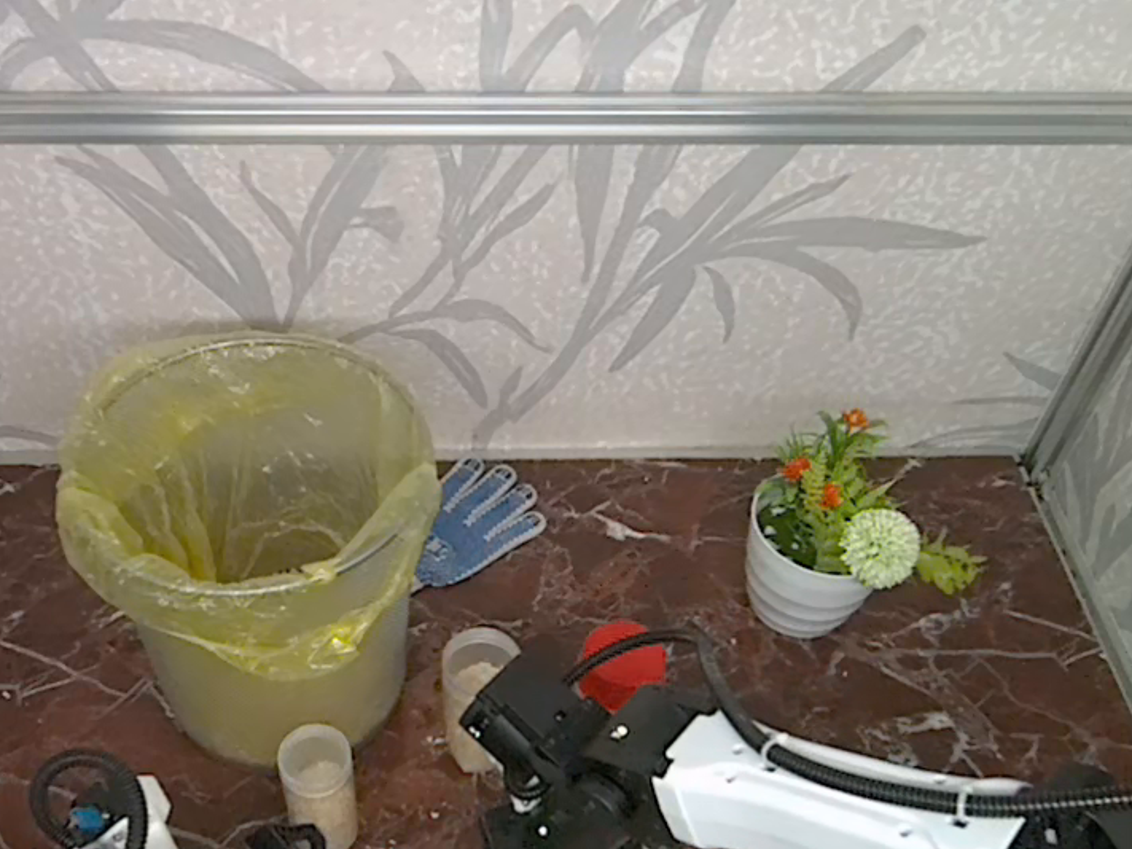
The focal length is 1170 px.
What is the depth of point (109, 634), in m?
1.098
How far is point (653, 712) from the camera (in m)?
0.658
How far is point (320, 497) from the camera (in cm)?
103.0
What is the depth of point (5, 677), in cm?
106.4
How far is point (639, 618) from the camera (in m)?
1.106
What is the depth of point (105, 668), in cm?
107.3
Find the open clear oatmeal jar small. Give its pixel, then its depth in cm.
(319, 755), 88.3 cm
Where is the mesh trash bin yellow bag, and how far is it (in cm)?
(261, 515), 103.5 cm
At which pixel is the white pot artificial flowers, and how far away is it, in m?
(820, 529), 0.983 m
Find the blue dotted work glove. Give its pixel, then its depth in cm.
(486, 513), 118.5 cm
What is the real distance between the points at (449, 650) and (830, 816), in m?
0.429
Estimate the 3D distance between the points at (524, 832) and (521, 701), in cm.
12.7
